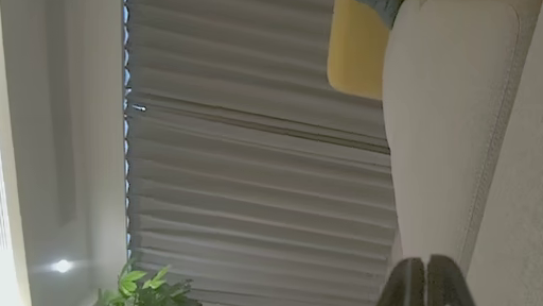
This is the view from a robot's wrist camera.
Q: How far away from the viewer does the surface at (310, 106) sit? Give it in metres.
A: 3.993 m
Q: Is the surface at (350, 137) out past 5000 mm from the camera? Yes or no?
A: no
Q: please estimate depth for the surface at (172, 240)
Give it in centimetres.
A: 448.9 cm
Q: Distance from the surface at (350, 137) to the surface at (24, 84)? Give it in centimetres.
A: 203.5 cm
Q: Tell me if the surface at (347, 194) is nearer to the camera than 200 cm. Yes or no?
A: no
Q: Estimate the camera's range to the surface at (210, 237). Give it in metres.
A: 4.421 m
